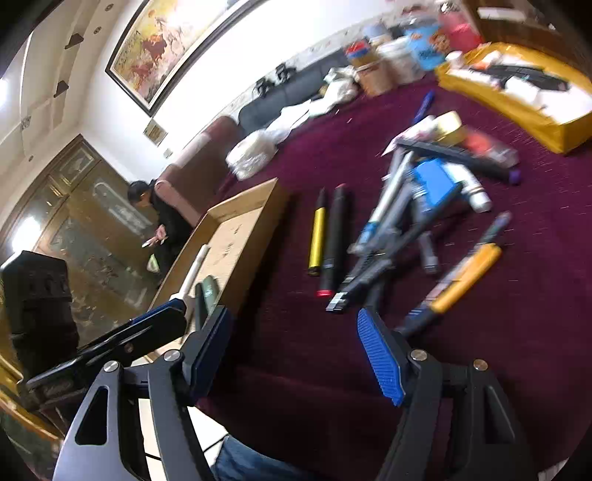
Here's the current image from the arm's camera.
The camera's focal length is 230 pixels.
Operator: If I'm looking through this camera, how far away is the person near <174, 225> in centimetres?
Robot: 154.7 centimeters
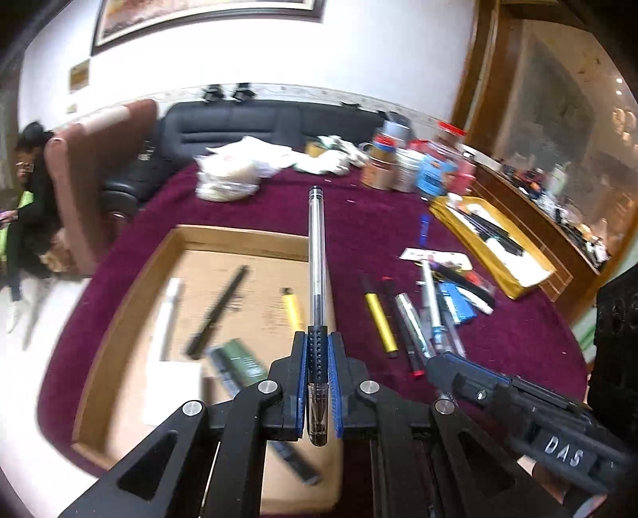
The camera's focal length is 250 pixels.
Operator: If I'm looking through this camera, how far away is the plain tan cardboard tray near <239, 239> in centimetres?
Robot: 31.8 centimeters
